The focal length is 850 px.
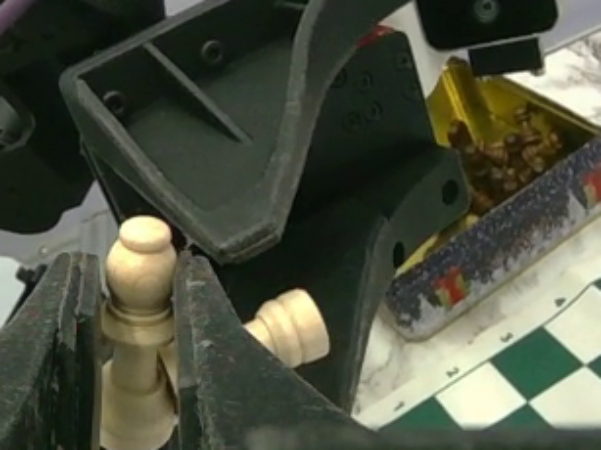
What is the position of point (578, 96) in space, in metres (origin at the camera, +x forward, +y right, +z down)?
(0.652, 0.199, -0.095)

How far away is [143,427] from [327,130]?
127 mm

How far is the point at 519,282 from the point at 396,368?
0.093m

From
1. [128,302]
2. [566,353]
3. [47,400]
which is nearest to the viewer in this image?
[47,400]

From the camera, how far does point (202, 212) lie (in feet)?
0.547

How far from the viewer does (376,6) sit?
23.4 cm

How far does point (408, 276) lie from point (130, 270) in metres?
0.389

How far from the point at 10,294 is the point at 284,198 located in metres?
0.345

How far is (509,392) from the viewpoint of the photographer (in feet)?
1.627

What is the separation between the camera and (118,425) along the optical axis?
5.78 inches

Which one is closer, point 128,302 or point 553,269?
point 128,302

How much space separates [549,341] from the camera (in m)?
0.510

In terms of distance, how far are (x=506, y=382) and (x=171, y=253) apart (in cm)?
39.4

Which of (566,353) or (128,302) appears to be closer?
(128,302)

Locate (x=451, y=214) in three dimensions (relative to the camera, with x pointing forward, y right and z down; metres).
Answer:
(0.269, 0.044, -0.004)

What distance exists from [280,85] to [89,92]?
0.155ft

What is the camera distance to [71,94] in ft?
0.669

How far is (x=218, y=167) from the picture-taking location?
182 mm

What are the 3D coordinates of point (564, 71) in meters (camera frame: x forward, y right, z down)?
(0.679, 0.198, -0.119)

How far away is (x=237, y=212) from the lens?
0.164m

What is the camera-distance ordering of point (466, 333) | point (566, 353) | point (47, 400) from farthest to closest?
point (466, 333), point (566, 353), point (47, 400)

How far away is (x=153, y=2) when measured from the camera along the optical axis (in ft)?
0.962
